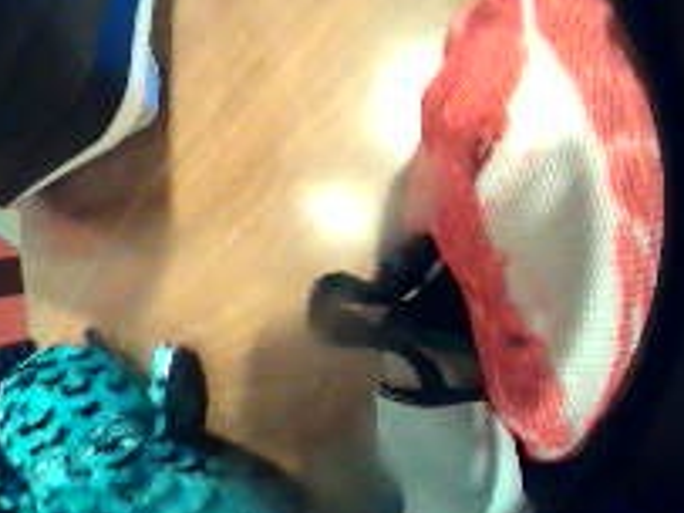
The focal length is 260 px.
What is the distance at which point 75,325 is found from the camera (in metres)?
0.12

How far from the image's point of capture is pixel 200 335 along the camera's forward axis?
0.10 meters

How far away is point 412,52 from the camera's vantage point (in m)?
0.08

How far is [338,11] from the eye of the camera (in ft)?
0.24

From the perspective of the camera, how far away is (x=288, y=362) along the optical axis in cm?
10.1

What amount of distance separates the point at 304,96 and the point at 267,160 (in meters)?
0.03

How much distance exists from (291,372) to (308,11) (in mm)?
142

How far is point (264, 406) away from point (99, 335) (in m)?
0.11

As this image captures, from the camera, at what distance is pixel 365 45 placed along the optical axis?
0.251ft

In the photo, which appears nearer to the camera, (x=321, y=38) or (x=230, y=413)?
(x=321, y=38)

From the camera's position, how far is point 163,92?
84mm

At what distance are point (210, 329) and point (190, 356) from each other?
21 millimetres

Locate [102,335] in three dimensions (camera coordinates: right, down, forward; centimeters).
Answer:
(-13.5, 5.9, 11.3)

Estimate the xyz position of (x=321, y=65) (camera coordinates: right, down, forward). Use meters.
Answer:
(-0.002, -0.066, 0.079)

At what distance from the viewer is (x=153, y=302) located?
0.10 metres

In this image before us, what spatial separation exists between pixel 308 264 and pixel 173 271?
0.199 feet

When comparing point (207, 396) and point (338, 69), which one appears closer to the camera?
point (338, 69)

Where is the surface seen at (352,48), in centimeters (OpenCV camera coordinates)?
(1.0, -7.0, 7.7)

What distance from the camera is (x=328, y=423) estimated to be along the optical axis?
104 mm

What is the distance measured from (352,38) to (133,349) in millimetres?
180
